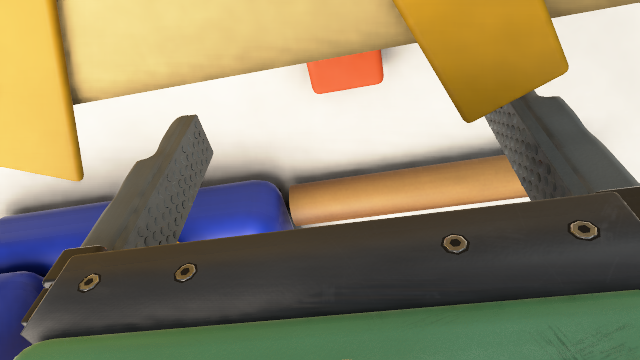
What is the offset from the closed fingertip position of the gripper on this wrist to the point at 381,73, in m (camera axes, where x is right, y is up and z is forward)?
(0.026, 0.030, 0.057)

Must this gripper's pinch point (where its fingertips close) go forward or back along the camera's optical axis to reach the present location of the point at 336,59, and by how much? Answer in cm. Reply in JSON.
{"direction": "forward", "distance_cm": 5.1}

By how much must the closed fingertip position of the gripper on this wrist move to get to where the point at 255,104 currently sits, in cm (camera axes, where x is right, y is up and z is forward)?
(-4.8, 2.1, 9.6)

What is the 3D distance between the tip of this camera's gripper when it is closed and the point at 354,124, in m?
0.105

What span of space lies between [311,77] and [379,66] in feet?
0.121

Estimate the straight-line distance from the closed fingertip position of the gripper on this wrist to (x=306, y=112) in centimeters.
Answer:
10.1

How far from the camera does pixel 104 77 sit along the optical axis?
0.287 feet

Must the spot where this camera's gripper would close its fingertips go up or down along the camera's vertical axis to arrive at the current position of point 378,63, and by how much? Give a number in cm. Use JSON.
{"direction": "up", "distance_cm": 3.4}

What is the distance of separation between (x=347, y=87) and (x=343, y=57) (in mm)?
17

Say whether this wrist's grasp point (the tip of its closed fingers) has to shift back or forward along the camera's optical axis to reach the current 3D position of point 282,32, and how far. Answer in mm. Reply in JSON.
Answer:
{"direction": "back", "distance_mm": 82}

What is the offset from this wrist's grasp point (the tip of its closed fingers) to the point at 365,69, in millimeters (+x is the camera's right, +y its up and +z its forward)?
(17, 32, 54)

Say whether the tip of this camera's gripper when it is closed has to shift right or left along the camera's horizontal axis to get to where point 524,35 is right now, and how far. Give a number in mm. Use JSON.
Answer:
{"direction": "right", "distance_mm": 31}

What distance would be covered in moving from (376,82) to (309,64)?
0.038m

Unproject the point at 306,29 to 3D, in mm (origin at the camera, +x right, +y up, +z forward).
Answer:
(-3, 29, 80)

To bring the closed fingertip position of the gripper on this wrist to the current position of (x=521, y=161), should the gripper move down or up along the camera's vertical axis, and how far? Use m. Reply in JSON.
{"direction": "down", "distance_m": 0.021}

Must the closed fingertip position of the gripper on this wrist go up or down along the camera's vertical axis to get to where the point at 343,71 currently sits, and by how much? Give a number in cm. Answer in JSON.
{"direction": "up", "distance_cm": 3.1}

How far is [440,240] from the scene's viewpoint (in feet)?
0.237

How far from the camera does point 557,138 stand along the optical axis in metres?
0.106

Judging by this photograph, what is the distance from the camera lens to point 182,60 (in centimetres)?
8.4

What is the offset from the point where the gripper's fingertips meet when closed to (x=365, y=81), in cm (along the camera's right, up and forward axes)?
(1.8, 2.6, 5.8)
